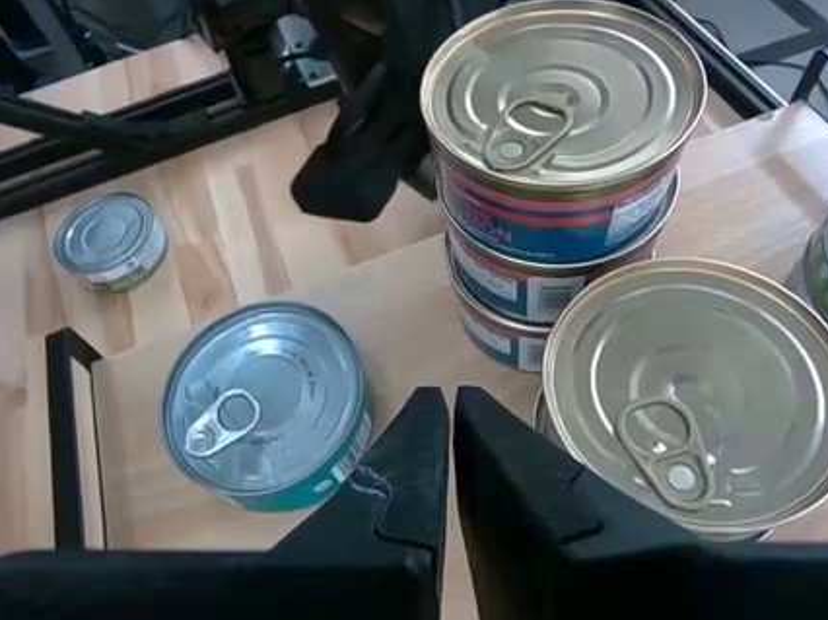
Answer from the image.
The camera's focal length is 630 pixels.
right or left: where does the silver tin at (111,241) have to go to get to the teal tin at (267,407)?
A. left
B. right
B.
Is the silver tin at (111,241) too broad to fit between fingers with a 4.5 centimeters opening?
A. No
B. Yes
B.
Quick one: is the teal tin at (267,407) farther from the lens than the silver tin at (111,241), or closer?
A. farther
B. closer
B.
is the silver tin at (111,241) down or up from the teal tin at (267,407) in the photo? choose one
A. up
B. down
A.
